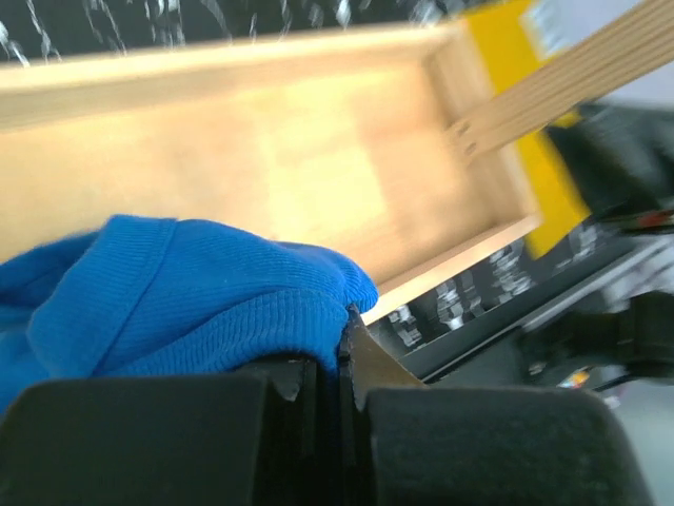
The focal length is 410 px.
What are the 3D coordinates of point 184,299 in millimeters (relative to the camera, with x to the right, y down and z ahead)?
(-47, 13, 125)

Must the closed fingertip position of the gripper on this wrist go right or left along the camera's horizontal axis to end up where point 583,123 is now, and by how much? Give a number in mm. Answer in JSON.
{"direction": "right", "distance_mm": 155}

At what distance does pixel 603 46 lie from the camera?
0.31 metres

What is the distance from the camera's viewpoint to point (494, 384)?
44.3 centimetres

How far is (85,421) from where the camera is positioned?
0.03 metres

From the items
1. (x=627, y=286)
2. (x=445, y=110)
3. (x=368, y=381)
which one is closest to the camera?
(x=368, y=381)

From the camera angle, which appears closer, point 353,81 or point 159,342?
point 159,342

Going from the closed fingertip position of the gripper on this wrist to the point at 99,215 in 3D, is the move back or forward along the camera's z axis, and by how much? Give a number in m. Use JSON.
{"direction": "forward", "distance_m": 0.138}

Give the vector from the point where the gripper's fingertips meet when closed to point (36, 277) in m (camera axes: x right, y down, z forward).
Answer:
(-0.181, -0.007, 0.096)

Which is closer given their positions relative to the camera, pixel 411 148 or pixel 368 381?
pixel 368 381

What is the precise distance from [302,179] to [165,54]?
0.469 feet

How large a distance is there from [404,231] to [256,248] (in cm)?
29.3

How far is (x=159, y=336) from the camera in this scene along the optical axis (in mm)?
121

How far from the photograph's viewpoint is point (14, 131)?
27.0cm

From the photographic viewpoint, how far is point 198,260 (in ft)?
0.44

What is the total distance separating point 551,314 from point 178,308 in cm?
49.7

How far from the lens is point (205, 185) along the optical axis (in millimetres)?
327

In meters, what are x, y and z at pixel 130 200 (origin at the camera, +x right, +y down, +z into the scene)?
(-0.153, -0.041, 0.299)

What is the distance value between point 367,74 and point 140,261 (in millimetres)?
361

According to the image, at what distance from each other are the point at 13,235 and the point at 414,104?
0.38m

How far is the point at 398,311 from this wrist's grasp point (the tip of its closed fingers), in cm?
26.4

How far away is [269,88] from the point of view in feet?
1.20

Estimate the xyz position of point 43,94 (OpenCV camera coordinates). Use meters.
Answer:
(-0.183, -0.101, 0.252)

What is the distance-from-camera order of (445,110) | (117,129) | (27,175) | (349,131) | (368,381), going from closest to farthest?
(368,381), (27,175), (117,129), (349,131), (445,110)

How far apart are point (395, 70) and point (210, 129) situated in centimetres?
22.1

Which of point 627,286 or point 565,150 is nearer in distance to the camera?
point 565,150

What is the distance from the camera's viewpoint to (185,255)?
0.443 ft
